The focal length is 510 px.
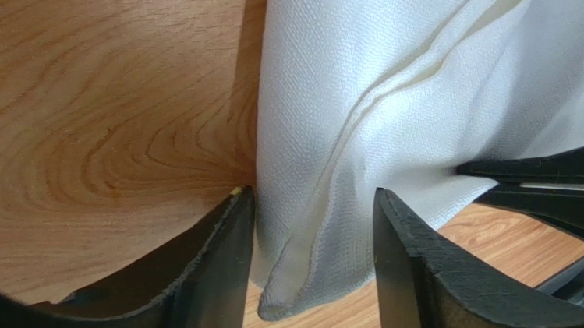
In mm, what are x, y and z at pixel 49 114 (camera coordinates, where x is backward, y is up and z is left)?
(-116, 11, 55)

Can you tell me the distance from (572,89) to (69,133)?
0.211m

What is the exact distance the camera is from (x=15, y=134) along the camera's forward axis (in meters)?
0.114

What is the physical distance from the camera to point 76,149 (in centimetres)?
12.3

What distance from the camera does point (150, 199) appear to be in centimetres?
14.1

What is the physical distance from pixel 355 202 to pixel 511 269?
7.26 inches

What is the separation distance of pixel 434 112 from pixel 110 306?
5.47 inches

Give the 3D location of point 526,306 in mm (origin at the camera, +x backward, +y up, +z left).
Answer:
(-68, -19, -32)

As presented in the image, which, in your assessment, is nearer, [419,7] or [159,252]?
[159,252]

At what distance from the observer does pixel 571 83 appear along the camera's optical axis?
0.732 ft

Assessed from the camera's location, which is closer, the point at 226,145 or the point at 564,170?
the point at 226,145

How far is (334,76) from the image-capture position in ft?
0.483

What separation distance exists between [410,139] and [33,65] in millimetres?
120

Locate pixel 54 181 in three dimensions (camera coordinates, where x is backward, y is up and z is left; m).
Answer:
(-0.124, -0.004, 0.057)

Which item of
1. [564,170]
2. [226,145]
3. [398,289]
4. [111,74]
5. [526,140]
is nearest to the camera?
[398,289]

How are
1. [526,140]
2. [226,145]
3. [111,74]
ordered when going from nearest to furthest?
[111,74] < [226,145] < [526,140]

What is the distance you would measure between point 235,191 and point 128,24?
52mm

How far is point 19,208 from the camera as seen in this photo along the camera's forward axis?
12.2cm

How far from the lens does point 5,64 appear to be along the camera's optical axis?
0.107m

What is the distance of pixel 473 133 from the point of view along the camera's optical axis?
0.642 feet

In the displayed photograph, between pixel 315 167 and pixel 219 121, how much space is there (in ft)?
0.107

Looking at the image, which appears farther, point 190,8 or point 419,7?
point 419,7

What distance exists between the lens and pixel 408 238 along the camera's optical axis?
10.3cm
